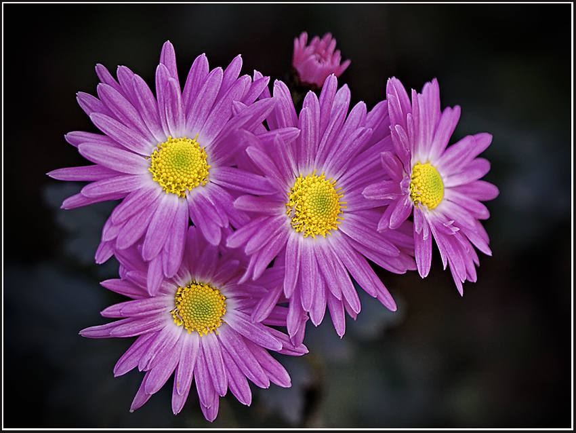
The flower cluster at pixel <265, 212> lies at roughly 14.8 cm from the camera.
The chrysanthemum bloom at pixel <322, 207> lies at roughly 16.1 cm from the camera.
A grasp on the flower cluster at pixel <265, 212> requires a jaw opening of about 8.8 cm.
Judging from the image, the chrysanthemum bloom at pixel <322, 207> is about 5.6 cm long.
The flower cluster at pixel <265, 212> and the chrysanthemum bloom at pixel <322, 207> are 1.8 cm apart.
